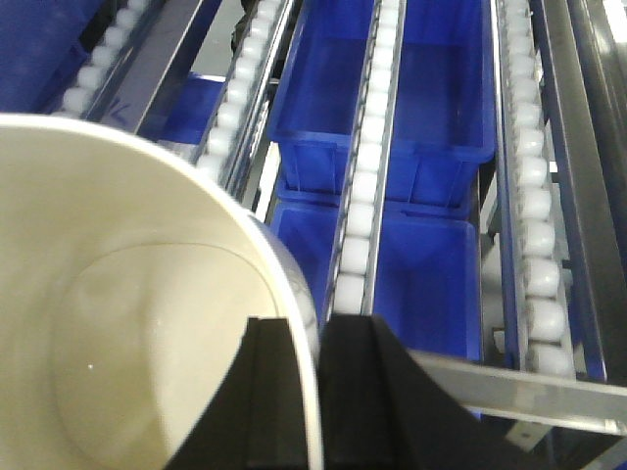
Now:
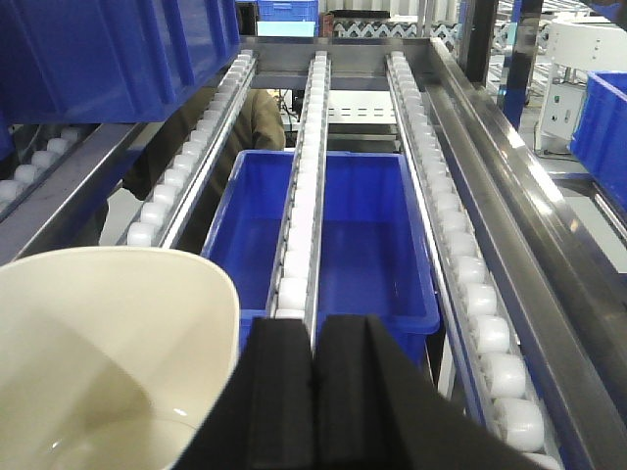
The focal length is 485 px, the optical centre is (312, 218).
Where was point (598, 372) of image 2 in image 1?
[610, 206]
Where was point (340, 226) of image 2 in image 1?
[411, 49]
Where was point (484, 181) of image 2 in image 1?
[562, 22]
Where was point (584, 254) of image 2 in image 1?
out of view
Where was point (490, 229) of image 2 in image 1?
[556, 72]
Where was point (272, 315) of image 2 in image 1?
[356, 147]
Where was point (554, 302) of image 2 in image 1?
[594, 147]
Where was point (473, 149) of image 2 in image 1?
out of view
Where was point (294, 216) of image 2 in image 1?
[375, 56]
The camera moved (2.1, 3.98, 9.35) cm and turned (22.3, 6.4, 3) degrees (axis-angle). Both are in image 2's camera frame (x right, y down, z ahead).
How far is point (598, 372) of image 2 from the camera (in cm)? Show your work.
Match in image 1: (610, 206)
Lens distortion: small
With the camera's turn undone = (610, 206) rotated by (-22.3, -6.4, -3) degrees = (559, 383)
Disparity in x = 559 - 598 = -39 px
Pixels from centre = 559 - 312 = 247 px
Depth = (focal length × move right - pixels from centre × move ahead) / disparity = (485 × 2.1 - 247 × 9.35) / (-39) = (1018.5 - 2309.45) / (-39) = -1290.95 / (-39) = 33.1 cm
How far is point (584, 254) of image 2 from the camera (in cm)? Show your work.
Match in image 1: out of view, so can't triangulate
Depth ≈ 39.3 cm
